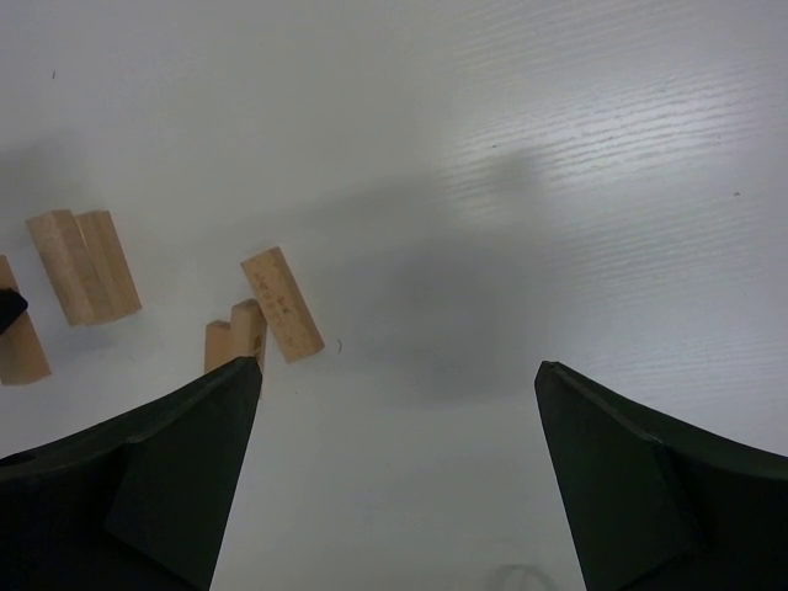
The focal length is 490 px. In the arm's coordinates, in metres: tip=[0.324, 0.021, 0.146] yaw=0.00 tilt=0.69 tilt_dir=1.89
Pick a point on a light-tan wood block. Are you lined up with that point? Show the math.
Light-tan wood block: pixel (75, 280)
Going straight down, the gripper lands at: (460, 284)
Gap right in the picture: about -0.246 m
Gap up in the picture: about 0.001 m
Picture right, in the arm's axes = (cos(yaw), sin(yaw)) = (cos(0.00), sin(0.00)) = (1.000, 0.000)
Picture up, in the arm's axes = (-sin(yaw), cos(yaw)) = (0.000, 1.000)
Move = gap right * picture right + gap up * picture up = -0.246 * (1.000, 0.000) + 0.001 * (0.000, 1.000) = (-0.246, 0.001) m
New position = tip + move = (0.324, 0.021) + (-0.246, 0.001) = (0.078, 0.022) m
Length of the move = sqrt((-0.246)^2 + 0.001^2) = 0.246 m
Lined up (within 0.02 m)? 0.246 >= 0.02, so no
